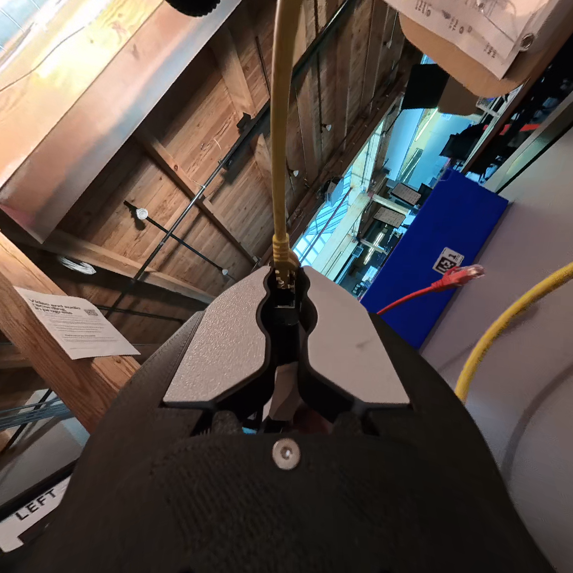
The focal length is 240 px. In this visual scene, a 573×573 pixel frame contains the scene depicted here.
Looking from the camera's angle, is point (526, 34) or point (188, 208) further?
point (188, 208)

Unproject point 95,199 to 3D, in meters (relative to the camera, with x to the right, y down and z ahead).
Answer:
(-1.892, -0.865, 2.383)

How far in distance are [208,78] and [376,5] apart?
409.4 cm

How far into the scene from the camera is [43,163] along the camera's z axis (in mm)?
1444

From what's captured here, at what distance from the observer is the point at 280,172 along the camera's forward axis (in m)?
0.10

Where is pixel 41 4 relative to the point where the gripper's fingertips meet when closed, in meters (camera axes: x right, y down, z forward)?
(-1.098, -1.257, 0.932)

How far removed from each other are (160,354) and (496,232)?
437 mm

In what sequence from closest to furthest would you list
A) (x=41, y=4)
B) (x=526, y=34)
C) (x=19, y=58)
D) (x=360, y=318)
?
(x=360, y=318) → (x=526, y=34) → (x=41, y=4) → (x=19, y=58)

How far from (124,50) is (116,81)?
209 mm

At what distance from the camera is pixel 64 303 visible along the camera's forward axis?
1.02 meters

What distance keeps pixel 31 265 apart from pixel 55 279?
5.588 feet

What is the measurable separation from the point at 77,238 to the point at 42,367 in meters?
2.11

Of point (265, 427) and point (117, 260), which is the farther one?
point (117, 260)

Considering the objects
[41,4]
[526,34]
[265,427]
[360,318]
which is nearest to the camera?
[360,318]

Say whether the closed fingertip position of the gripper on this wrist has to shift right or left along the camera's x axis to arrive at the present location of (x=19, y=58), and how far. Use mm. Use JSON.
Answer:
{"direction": "left", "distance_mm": 1376}

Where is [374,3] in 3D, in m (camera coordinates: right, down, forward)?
(1.591, -5.095, 4.323)

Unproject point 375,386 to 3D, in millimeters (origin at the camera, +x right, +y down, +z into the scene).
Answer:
(25, 28, 68)

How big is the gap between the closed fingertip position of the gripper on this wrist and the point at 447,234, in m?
0.34

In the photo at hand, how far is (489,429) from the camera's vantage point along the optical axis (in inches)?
5.78

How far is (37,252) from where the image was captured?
2.17 metres

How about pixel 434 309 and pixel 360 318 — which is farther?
pixel 434 309

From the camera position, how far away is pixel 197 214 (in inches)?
141.15

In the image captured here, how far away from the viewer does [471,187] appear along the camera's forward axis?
0.37 m

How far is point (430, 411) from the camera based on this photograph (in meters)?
0.06

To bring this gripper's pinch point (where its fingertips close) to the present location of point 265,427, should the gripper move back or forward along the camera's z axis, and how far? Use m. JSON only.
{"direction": "forward", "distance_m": 0.023}

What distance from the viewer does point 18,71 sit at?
1.25m

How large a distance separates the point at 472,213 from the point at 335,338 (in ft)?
1.34
